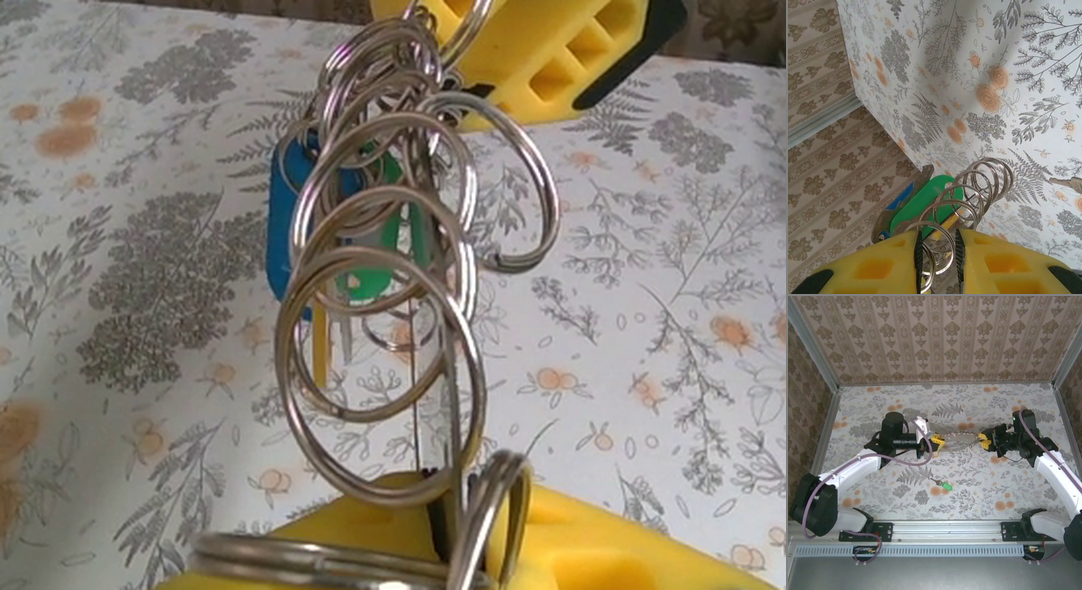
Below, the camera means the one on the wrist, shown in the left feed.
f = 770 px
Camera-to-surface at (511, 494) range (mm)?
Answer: About 83 mm
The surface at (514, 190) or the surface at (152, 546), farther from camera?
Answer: The surface at (514, 190)
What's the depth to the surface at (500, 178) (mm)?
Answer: About 501 mm
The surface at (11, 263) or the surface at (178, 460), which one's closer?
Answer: The surface at (178, 460)
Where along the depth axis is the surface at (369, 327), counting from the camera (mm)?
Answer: About 406 mm
